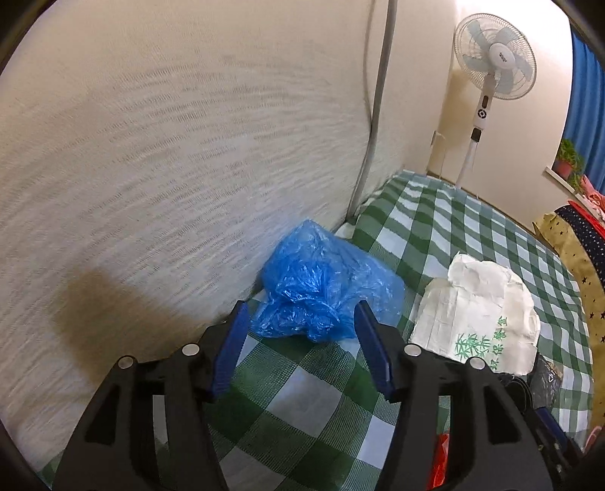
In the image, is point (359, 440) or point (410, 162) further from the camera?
point (410, 162)

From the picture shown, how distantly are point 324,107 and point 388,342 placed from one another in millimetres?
140

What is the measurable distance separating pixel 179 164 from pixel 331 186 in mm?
144

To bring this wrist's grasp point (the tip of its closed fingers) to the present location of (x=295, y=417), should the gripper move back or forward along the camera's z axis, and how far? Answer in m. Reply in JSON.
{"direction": "back", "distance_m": 0.036}

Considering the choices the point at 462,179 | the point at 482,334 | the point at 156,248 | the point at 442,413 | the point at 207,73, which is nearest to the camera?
the point at 207,73

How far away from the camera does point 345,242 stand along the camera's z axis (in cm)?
18.2

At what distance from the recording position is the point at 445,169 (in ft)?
3.807

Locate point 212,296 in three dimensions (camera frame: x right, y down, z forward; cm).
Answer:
(-5.4, 3.0, 13.1)

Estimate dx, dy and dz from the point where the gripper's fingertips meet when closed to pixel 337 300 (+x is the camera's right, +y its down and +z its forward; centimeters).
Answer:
(2.0, -0.4, 0.2)

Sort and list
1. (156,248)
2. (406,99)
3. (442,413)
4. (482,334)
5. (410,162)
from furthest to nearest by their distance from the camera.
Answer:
(410,162), (406,99), (482,334), (442,413), (156,248)

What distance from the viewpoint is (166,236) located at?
8.5cm

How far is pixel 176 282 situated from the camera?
10.0 cm

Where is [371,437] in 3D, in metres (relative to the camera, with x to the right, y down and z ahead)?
(0.039, 0.108, 0.095)

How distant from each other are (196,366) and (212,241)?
6.3cm

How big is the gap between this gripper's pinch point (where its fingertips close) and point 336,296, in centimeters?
2.1

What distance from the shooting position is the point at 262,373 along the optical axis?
0.367ft

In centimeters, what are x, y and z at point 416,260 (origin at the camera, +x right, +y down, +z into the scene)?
(11.2, 1.3, 21.2)

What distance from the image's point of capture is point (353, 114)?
16.9 cm

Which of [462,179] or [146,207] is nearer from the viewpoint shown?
[146,207]

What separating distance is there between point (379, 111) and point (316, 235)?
14.4 cm

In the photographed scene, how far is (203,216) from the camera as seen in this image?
0.324 feet

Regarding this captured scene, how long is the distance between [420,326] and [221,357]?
0.476 feet

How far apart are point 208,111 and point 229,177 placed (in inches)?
1.33

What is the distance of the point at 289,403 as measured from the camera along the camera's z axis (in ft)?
0.327

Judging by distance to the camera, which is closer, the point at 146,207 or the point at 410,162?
the point at 146,207

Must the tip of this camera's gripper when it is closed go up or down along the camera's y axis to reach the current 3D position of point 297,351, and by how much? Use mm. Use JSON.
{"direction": "down", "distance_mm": 24}

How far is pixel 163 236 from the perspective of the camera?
8.4cm
